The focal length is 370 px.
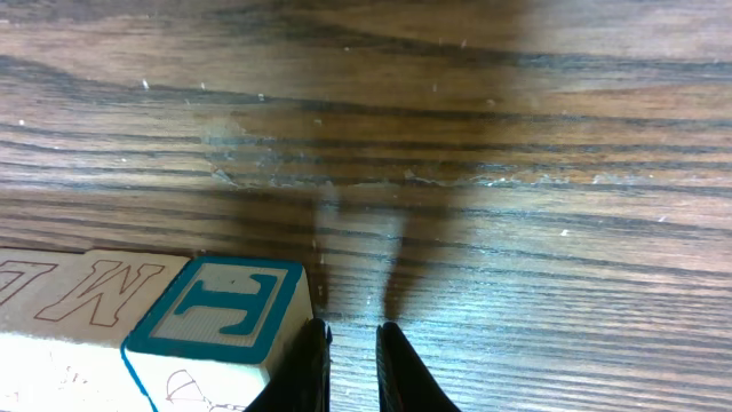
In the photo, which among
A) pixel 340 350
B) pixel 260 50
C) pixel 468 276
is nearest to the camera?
pixel 260 50

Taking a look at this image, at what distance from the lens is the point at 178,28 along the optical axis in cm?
6.8

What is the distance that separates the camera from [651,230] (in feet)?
0.246

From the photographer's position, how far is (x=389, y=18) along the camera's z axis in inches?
2.44

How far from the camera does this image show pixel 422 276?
90 millimetres

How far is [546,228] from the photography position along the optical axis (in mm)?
78

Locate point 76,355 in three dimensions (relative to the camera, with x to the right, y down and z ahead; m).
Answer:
(-0.060, 0.032, 0.078)

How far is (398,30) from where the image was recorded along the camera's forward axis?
0.063m

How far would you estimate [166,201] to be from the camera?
0.090 metres

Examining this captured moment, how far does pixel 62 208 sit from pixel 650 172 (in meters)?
0.135

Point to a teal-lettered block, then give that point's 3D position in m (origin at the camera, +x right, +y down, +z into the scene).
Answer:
[223,309], at (-0.031, 0.023, 0.081)

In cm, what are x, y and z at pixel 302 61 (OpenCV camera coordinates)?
(-1.1, -2.6, 6.8)

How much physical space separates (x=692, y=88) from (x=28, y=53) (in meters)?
0.123

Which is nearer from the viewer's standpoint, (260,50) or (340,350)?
(260,50)

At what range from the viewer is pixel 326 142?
75 mm

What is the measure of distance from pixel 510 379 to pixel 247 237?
83 mm

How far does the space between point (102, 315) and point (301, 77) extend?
0.068 meters
